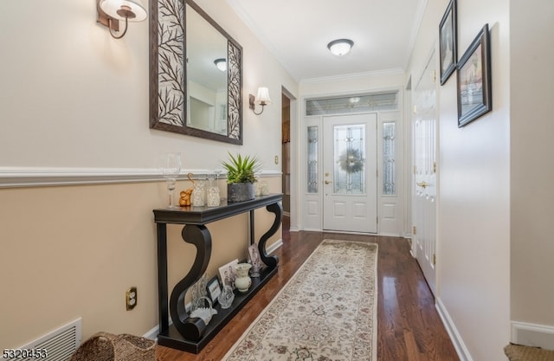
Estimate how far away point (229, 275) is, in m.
2.40
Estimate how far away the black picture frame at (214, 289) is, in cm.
215.4
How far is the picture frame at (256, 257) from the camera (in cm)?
284.2
